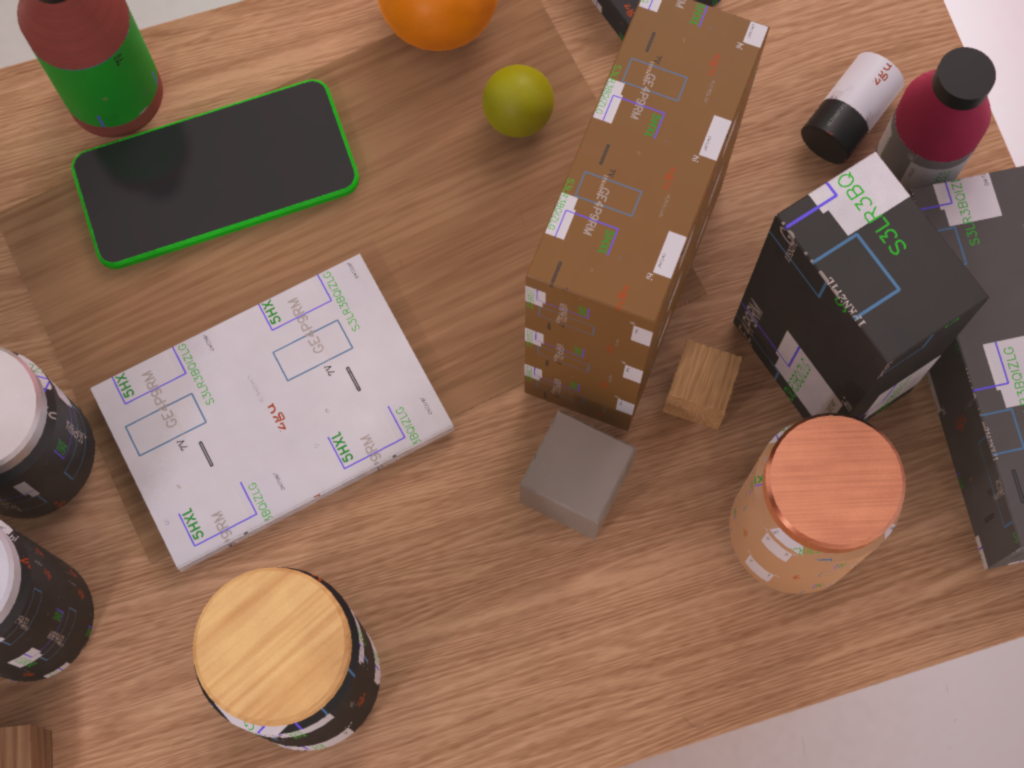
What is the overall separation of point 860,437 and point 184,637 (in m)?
0.385

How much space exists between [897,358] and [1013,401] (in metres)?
0.127

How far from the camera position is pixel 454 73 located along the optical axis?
1001 mm

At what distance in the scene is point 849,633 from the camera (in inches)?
35.68

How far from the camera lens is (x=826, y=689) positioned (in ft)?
2.946

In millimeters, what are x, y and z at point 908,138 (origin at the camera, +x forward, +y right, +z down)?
(888, 215, -133)

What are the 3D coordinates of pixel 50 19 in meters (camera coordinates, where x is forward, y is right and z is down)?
(0.876, -0.247, -0.195)

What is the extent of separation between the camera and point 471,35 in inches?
38.32

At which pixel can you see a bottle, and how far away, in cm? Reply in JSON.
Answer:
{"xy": [939, 120], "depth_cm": 86.5}

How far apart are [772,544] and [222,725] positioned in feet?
1.037

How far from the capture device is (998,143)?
988 millimetres

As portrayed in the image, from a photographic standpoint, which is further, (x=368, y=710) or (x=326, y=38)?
(x=326, y=38)

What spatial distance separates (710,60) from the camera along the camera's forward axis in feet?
2.572

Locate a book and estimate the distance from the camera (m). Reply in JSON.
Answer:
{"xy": [271, 411], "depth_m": 0.932}

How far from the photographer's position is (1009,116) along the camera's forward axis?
172.1 cm

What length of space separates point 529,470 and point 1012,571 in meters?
0.279

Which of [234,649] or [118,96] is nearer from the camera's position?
[234,649]

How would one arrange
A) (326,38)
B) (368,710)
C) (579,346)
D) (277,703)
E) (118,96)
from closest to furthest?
(277,703)
(579,346)
(368,710)
(118,96)
(326,38)

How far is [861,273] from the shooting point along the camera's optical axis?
78.8 cm
